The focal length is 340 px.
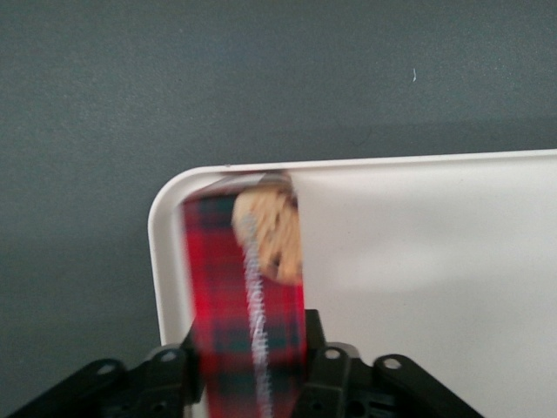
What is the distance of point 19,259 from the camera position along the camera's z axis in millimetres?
199

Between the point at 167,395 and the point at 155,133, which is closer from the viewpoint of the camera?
the point at 167,395

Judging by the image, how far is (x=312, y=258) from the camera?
0.206m

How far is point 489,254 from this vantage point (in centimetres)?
21.0

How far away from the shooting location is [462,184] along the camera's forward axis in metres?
0.203

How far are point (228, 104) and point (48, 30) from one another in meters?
0.104

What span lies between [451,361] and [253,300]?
0.182 meters

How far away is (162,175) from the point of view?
0.196 meters

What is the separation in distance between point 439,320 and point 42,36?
0.285 metres

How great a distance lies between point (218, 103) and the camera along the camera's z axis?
192mm

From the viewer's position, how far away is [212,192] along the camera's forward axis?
97mm

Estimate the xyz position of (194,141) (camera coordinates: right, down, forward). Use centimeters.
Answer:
(-5.0, -4.2, 19.4)

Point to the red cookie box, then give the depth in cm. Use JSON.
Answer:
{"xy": [244, 305], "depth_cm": 10.2}

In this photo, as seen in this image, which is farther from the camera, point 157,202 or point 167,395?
point 157,202

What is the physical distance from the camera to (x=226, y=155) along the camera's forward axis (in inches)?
7.72

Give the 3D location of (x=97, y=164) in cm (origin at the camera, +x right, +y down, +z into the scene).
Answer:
(-10.6, -2.9, 19.4)

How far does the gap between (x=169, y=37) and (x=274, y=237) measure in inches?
5.87

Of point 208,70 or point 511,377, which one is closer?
point 208,70
